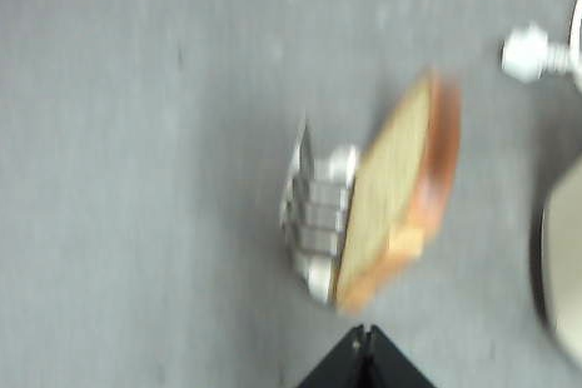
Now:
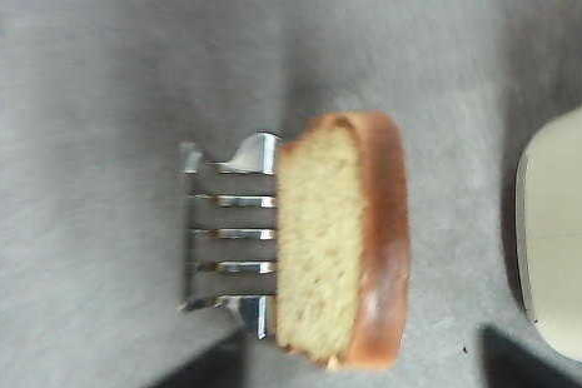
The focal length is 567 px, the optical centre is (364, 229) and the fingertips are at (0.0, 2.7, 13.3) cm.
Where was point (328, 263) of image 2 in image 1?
[395, 177]
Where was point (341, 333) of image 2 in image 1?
[400, 203]
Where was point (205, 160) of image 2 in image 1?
[308, 153]
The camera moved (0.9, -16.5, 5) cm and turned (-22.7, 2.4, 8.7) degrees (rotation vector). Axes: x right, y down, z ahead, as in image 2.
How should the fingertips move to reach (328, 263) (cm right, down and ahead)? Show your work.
Same point in image 1: (395, 177)
Lens distortion: small
Corrected for the turn = (395, 177) rotated by (22.7, -2.4, -8.7) degrees = (345, -74)
Shift in y = -74 − 263 = -337 px
Pixels from centre = -74 − 229 = -303 px
Depth = (focal length × move down − pixels from centre × move ahead) / shift = (567 × (-16.5) − (-303) × 5) / (-337) = (-9355.5 − (-1515)) / (-337) = -7840.5 / (-337) = 23.3 cm
Right of the camera = (x − centre x) × depth / focal length = (328 − 364) × 23.3 / 567 = -1.5 cm
Down from the camera = (y − centre y) × depth / focal length = (263 − 229) × 23.3 / 567 = 1.4 cm
Offset = (right, down, depth) − fingertips = (-1.5, 1.4, 23.3) − (0.0, 2.7, 13.3) = (-1.5, -1.3, 10.0) cm
Between the fingers? no
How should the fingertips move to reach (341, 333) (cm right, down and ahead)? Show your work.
Same point in image 1: (400, 203)
Lens distortion: small
Corrected for the turn = (400, 203) rotated by (22.7, -2.4, -8.7) degrees = (355, -42)
Shift in y = -42 − 333 = -375 px
Pixels from centre = -42 − 229 = -271 px
Depth = (focal length × move down − pixels from centre × move ahead) / shift = (567 × (-16.5) − (-271) × 5) / (-375) = (-9355.5 − (-1355)) / (-375) = -8000.5 / (-375) = 21.3 cm
Right of the camera = (x − centre x) × depth / focal length = (341 − 364) × 21.3 / 567 = -0.9 cm
Down from the camera = (y − centre y) × depth / focal length = (333 − 229) × 21.3 / 567 = 3.9 cm
Offset = (right, down, depth) − fingertips = (-0.9, 3.9, 21.3) − (0.0, 2.7, 13.3) = (-0.9, 1.2, 8.0) cm
Between the fingers? no
